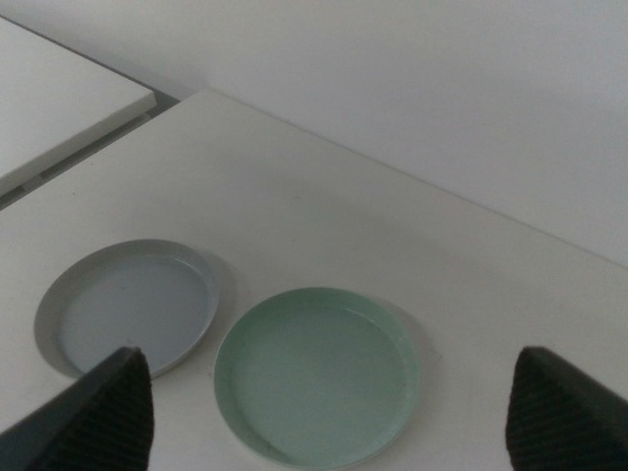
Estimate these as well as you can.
The grey-blue bowl @ (127, 304) is at a depth of 60.9 cm.
Measured from the camera, the green bowl @ (315, 377) is 54.3 cm away.
The camera is separated from the spot at pixel (486, 446) by 49.7 cm.
